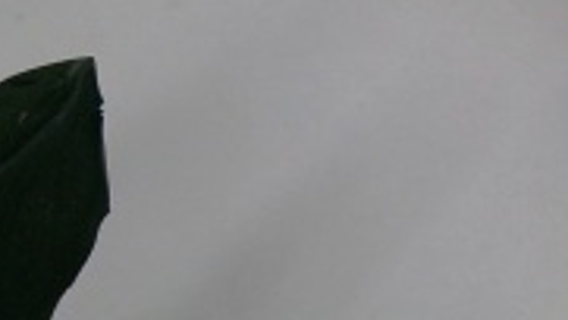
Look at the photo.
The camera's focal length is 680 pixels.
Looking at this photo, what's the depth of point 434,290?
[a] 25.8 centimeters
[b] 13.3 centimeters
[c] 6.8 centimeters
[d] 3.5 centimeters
a
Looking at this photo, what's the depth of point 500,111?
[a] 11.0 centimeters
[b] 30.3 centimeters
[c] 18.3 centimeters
b
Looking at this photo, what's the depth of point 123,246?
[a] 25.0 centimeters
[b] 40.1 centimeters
a
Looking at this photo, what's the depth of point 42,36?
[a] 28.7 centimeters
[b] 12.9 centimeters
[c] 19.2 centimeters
a
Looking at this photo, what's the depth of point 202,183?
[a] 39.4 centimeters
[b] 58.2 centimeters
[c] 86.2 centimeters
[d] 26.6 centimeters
d
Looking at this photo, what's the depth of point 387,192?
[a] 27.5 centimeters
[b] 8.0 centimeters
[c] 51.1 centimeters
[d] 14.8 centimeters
a
